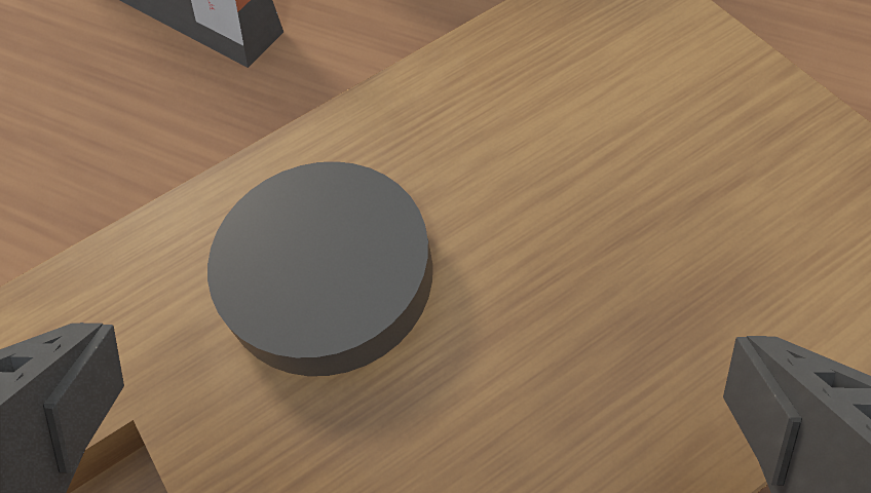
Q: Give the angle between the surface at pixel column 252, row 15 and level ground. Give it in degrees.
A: 90 deg
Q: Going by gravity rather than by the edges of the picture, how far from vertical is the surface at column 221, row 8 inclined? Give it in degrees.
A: 13 deg
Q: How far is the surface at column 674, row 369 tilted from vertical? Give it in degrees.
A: 90 deg
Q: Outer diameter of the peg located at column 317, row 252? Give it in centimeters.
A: 4 cm
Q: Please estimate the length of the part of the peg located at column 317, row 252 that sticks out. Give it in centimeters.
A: 1 cm
